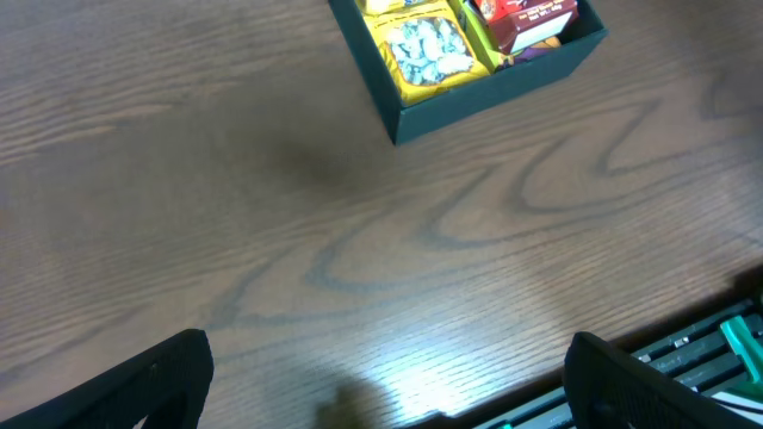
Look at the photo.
The in-plane displacement between the gripper axis and the yellow packet at (425, 49) amounts to 38 millimetres to the right and 53 millimetres up.
From where the picture was taken, the yellow packet at (425, 49) is about 370 millimetres away.
